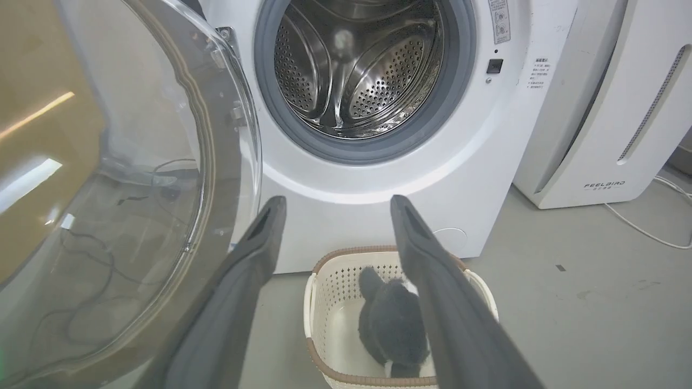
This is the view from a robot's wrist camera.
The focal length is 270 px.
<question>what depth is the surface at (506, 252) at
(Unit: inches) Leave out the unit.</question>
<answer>28.6</answer>
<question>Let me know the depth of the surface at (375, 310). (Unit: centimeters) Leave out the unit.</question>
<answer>41.1</answer>
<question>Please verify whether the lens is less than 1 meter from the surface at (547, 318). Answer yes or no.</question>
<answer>Yes.</answer>
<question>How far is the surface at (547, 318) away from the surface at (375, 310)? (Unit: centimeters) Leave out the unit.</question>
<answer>44.4</answer>
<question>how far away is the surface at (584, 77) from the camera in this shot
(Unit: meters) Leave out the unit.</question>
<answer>0.642</answer>
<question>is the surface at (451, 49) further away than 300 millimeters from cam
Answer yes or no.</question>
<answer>Yes.</answer>
